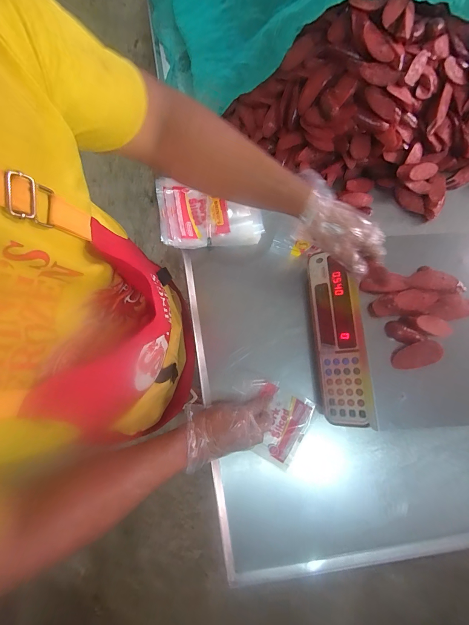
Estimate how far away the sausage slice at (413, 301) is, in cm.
50.7
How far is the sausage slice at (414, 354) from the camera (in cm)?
49.3
